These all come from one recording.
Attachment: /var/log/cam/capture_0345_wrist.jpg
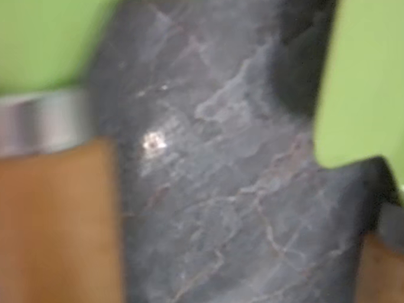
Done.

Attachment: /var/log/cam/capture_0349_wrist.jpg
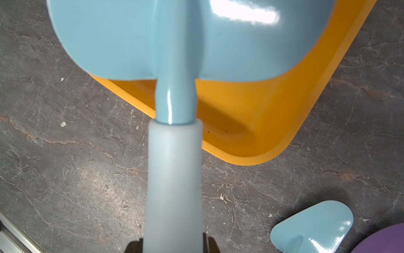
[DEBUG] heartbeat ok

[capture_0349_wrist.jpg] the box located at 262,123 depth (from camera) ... 11.0in
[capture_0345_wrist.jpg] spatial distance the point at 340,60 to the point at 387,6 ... 0.4in
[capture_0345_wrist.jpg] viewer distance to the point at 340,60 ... 3.0in
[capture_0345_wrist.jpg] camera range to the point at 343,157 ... 3.3in
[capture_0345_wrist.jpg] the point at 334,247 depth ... 4.3in
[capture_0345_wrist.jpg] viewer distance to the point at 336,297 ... 4.6in
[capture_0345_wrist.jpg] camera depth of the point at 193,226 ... 3.6in
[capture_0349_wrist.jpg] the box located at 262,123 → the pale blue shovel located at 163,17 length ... 9.3in
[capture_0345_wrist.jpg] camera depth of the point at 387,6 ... 3.0in
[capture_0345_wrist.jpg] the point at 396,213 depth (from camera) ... 3.8in
